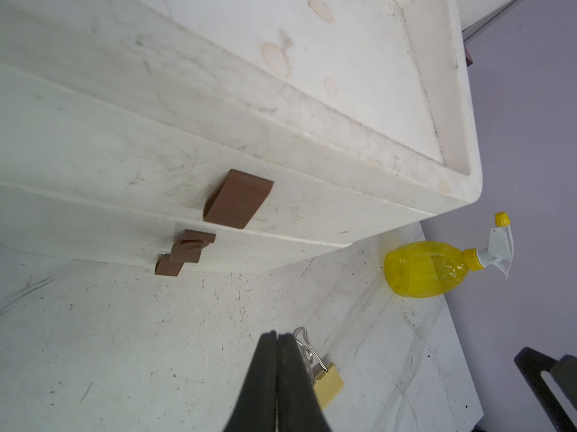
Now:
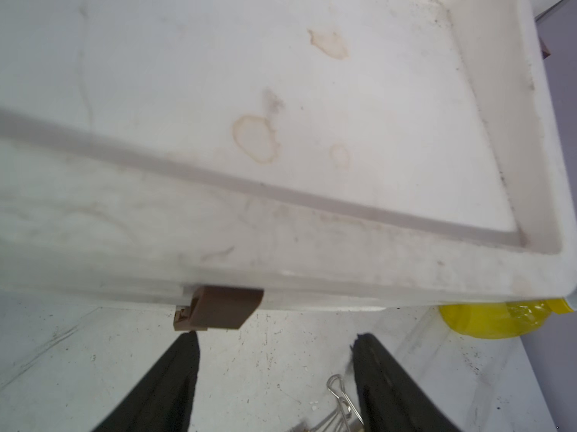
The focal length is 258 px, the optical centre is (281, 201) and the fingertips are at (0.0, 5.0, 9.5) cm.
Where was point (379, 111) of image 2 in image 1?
[356, 66]
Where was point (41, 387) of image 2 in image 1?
[14, 333]
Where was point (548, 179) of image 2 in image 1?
[463, 129]
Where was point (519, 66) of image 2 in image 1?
[449, 52]
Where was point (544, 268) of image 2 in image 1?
[459, 181]
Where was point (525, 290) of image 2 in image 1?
[446, 190]
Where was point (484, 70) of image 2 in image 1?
[426, 54]
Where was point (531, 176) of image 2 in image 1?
[453, 128]
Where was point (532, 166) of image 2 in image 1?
[454, 121]
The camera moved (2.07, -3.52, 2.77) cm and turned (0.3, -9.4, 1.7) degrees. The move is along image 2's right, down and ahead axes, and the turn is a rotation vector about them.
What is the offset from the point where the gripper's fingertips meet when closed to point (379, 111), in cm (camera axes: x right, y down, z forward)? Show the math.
Same point in image 1: (356, 66)
Lens distortion: small, but non-square pixels can throw off triangulation
Depth by eye ≈ 10.2 cm
Right of the camera ≈ 3.9 cm
Down from the camera ≈ -3.3 cm
From the fingertips = (right, down, depth) − fingertips = (3.9, -3.3, 10.2) − (0.0, 5.0, 9.5) = (3.9, -8.3, 0.7) cm
If I closed now, would that point be between the fingertips? no
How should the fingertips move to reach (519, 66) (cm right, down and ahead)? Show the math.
Same point in image 1: (449, 52)
Lens distortion: small, but non-square pixels can throw off triangulation
Depth by eye ≈ 13.0 cm
Right of the camera ≈ 12.1 cm
Down from the camera ≈ -6.4 cm
From the fingertips = (right, down, depth) − fingertips = (12.1, -6.4, 13.0) − (0.0, 5.0, 9.5) = (12.1, -11.4, 3.5) cm
If I closed now, would that point be between the fingertips? no
